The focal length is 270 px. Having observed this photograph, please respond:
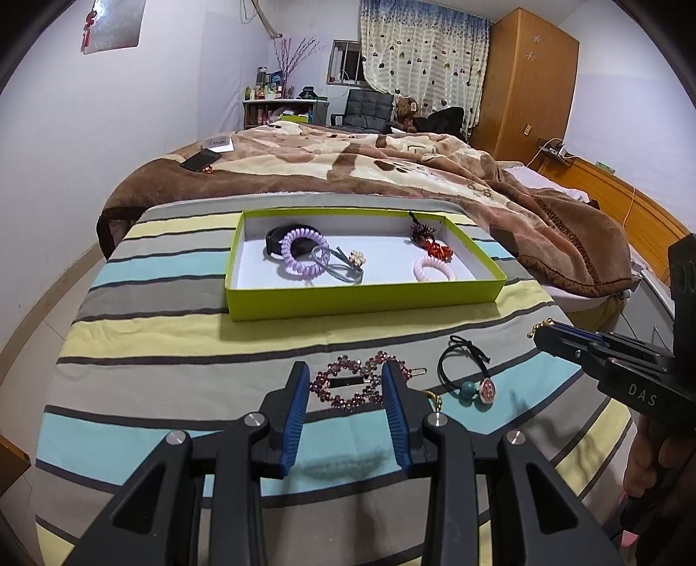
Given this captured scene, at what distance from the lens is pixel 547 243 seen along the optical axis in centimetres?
59.1

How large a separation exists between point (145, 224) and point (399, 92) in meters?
2.610

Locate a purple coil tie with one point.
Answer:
(300, 257)

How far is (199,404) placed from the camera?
0.149 m

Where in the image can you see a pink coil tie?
(435,270)

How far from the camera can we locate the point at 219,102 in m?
1.565

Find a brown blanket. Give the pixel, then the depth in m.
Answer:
(392,170), 0.816 m

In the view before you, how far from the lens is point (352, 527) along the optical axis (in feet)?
0.346

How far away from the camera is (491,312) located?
25.7cm

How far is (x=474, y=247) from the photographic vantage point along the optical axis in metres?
0.302

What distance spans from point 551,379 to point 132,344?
1.250 ft

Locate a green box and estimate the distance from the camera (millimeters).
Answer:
(361, 298), 217 millimeters

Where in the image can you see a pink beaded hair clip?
(348, 385)

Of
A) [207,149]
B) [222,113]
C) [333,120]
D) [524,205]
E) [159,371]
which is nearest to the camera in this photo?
[159,371]

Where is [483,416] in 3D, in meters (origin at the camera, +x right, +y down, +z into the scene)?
(0.104, 0.088, 0.166)

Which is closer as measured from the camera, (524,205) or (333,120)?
(524,205)

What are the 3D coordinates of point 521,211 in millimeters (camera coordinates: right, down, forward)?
(655, -323, 791)

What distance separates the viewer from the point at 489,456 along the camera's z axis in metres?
0.063

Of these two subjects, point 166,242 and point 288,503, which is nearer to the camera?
point 288,503

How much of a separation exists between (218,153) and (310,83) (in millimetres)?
2089

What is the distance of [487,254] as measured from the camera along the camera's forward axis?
13.83 inches

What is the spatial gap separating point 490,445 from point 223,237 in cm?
32.8
